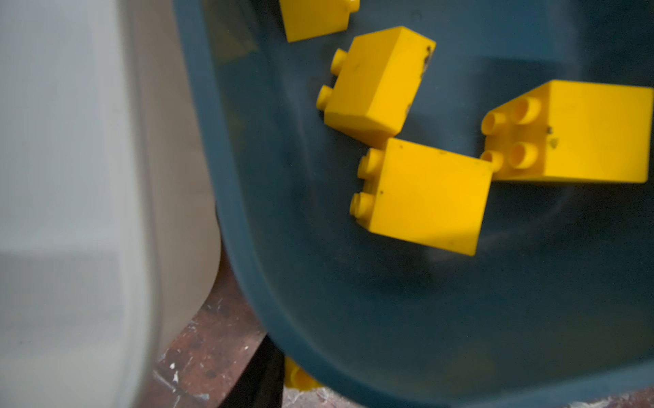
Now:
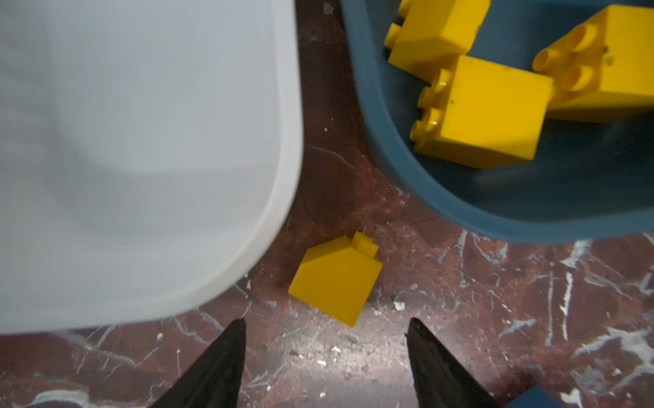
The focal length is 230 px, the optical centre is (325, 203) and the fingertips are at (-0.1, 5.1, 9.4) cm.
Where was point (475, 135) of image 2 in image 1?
[408, 231]
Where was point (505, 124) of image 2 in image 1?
[442, 216]
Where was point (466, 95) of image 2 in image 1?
[397, 184]
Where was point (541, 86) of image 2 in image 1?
[480, 172]
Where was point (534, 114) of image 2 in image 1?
[474, 203]
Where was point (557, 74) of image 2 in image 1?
[504, 143]
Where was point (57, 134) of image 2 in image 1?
out of view
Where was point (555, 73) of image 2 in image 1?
[502, 141]
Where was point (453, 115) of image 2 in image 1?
[383, 208]
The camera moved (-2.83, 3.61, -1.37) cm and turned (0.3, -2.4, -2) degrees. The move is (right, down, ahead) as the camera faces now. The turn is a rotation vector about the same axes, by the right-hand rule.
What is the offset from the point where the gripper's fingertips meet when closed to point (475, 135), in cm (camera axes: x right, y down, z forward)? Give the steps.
Match in image 1: (408, 231)
Lens distortion: small
Without the rotation = (408, 231) rotated by (-0.3, 2.4, 2) degrees = (418, 236)
Parallax in y = 236 - 135 = 101 px
Pixels from centre = 236 - 203 = 33 px
Depth = (focal length * move down - pixels from centre * move ahead) / parallax = (230 * 3.61 - 33 * (-1.37)) / 101 = (830.3 - (-45.21)) / 101 = 875.51 / 101 = 8.7 cm
Right of the camera: about 5.6 cm
Down from the camera: about -2.4 cm
Offset = (right, down, depth) - fingertips = (5.6, -2.4, 8.7) - (-0.1, 5.1, 9.4) = (5.7, -7.5, -0.7) cm
If I closed now, would that point be between the fingertips? no
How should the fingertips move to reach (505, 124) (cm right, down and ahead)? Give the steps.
Match in image 1: (442, 216)
Lens distortion: small
Without the rotation = (442, 216) rotated by (-0.3, 2.4, 2) degrees = (454, 222)
Parallax in y = 222 - 124 = 98 px
Pixels from centre = 222 - 203 = 19 px
Depth = (focal length * move down - pixels from centre * move ahead) / parallax = (230 * 3.61 - 19 * (-1.37)) / 98 = (830.3 - (-26.03)) / 98 = 856.33 / 98 = 8.7 cm
Right of the camera: about 6.8 cm
Down from the camera: about -2.8 cm
Offset = (right, down, depth) - fingertips = (6.8, -2.8, 8.7) - (-0.1, 5.1, 9.4) = (6.9, -7.9, -0.7) cm
If I closed now, would that point be between the fingertips? no
